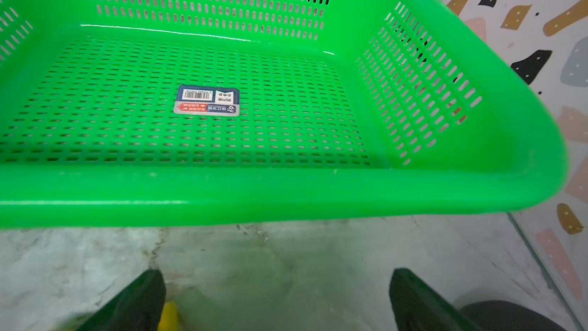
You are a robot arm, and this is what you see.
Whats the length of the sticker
~55 millimeters
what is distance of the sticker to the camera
~214 millimeters
